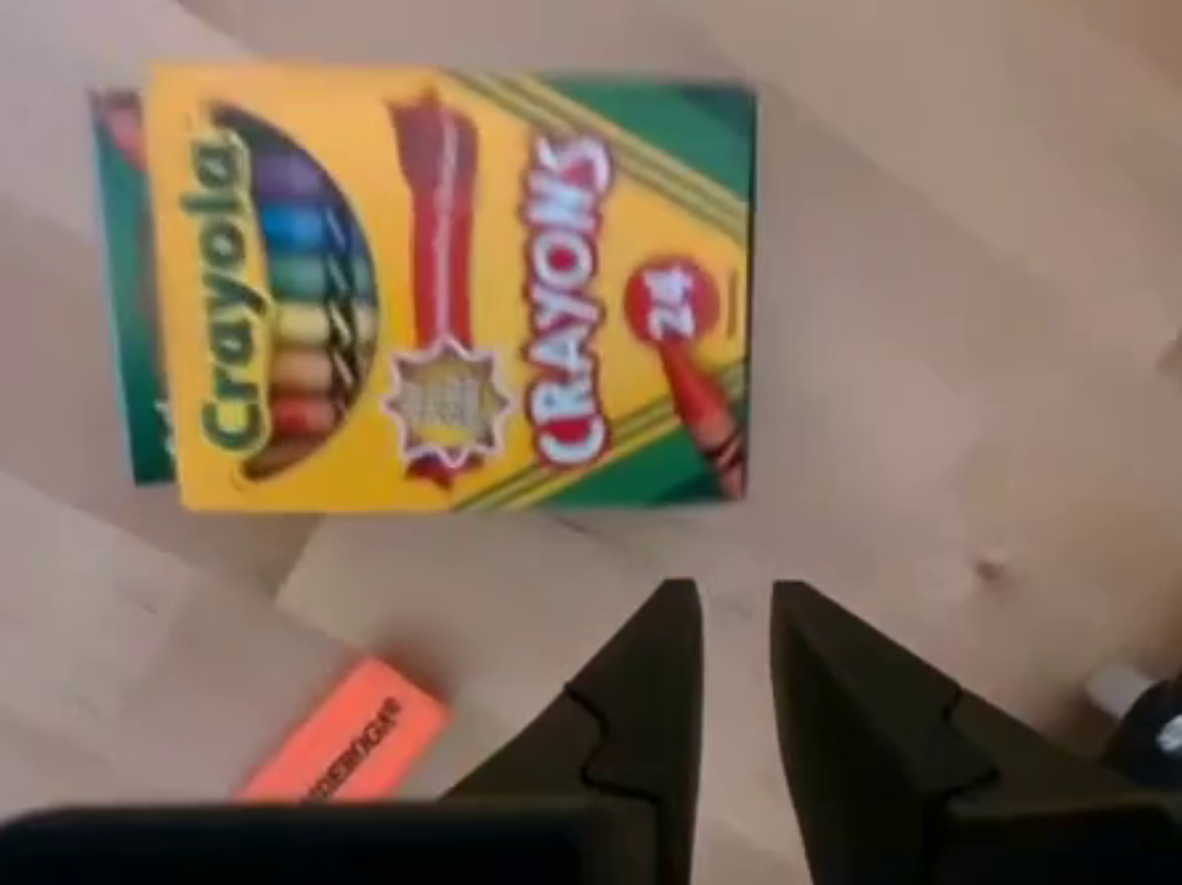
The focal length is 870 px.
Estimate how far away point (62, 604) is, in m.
0.170
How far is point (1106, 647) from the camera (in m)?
0.199
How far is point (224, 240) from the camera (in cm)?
13.3
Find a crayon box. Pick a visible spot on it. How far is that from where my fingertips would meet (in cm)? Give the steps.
Where the fingertips would meet: pixel (746, 624), depth ≈ 10.9 cm
Crayon box: pixel (450, 240), depth ≈ 13.7 cm
Forward = object depth − fingertip depth = 13.7 − 10.9 = 2.8 cm
Right of the fingertips ≈ -4.4 cm
Down from the fingertips ≈ -5.6 cm
Total distance = √(forward² + right² + down²) = √(2.8² + (-4.4)² + (-5.6)²) = 7.7 cm
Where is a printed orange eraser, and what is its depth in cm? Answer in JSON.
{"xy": [343, 758], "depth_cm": 17.2}
